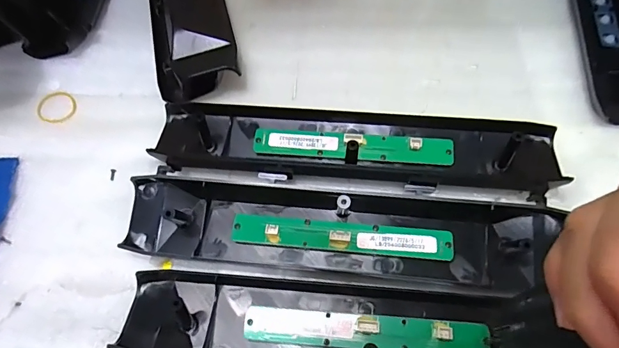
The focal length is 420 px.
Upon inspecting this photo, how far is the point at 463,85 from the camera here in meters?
0.323

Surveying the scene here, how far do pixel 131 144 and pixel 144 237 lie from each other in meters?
0.077

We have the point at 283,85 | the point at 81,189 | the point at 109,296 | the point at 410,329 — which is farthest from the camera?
the point at 283,85

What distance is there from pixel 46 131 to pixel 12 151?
27mm

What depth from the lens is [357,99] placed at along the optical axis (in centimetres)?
32.2

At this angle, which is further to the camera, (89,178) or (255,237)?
(89,178)

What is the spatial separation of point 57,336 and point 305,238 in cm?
16.0

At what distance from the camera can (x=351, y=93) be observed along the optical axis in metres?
0.325

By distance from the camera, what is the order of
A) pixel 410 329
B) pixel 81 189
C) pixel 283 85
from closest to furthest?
pixel 410 329 < pixel 81 189 < pixel 283 85

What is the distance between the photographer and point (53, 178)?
29.7 centimetres

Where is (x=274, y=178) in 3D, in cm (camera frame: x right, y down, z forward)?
(-2.3, 0.3, 26.5)

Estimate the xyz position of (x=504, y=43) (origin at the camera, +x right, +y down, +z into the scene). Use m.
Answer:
(0.157, -0.105, 0.336)

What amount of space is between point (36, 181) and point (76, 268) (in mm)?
76

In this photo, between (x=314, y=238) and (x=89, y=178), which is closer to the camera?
(x=314, y=238)

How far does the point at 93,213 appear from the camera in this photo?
11.16 inches

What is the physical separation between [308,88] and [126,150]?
0.145 metres

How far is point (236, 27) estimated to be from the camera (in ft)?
1.192

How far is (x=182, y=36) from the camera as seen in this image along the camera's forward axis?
30.9 cm

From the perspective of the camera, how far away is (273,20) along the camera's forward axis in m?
0.372

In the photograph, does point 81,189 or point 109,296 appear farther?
point 81,189

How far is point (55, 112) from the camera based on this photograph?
32.8 cm

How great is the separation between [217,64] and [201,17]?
0.143 ft

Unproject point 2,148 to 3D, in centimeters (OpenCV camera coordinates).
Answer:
(-23.2, -2.0, 31.7)
